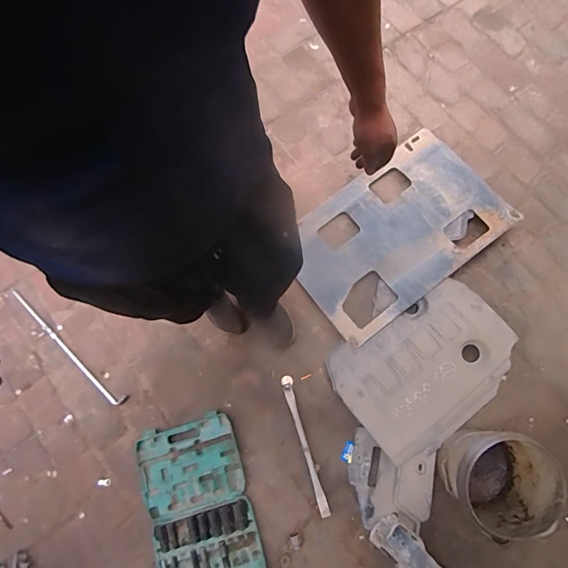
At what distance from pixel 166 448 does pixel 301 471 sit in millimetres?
429

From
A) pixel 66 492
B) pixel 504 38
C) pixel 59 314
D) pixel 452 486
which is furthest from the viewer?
pixel 504 38

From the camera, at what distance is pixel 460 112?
161.9 centimetres

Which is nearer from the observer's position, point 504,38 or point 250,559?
point 250,559

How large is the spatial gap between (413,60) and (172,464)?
5.947 feet

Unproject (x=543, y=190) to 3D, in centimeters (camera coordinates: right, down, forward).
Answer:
(101.7, -36.8, 153.9)

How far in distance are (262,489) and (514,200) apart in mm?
1394

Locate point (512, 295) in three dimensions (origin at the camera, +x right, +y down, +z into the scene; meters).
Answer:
(0.816, 0.039, 1.400)

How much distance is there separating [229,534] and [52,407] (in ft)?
2.291

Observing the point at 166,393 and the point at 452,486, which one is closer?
the point at 452,486

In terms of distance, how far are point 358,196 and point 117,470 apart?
4.075ft

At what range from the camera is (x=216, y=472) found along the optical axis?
47.74 inches

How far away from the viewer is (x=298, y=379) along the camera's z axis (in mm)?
1319

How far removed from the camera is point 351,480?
4.005 ft

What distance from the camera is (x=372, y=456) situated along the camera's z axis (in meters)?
1.228

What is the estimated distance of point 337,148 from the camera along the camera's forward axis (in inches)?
62.33

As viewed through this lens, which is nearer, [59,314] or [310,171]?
[59,314]

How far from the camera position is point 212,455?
48.43 inches

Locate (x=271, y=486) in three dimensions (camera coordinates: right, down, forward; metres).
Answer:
(-0.038, 0.629, 1.218)

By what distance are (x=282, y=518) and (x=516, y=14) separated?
7.412 feet

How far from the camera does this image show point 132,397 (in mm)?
1294

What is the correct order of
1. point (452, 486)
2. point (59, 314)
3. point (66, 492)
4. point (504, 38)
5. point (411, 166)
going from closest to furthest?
1. point (452, 486)
2. point (66, 492)
3. point (59, 314)
4. point (411, 166)
5. point (504, 38)

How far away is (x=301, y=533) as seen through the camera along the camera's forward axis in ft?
3.854
